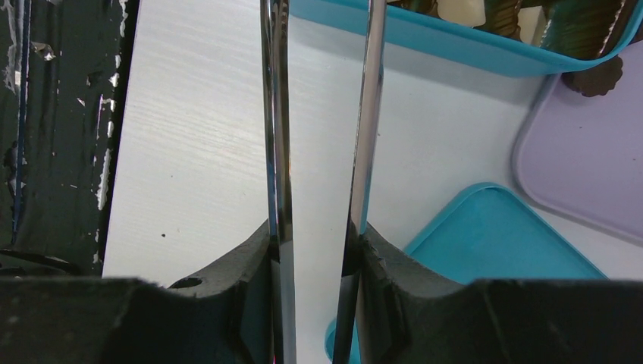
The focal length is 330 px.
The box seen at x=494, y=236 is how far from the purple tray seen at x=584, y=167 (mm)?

Roughly 74 mm.

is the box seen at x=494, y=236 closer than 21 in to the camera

Yes.

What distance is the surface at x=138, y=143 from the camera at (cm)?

Roughly 22.9 cm.

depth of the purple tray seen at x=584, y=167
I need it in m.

Roughly 0.221 m.

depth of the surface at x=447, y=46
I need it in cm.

Roughly 18.0 cm.

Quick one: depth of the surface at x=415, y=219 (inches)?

Roughly 9.3 in.

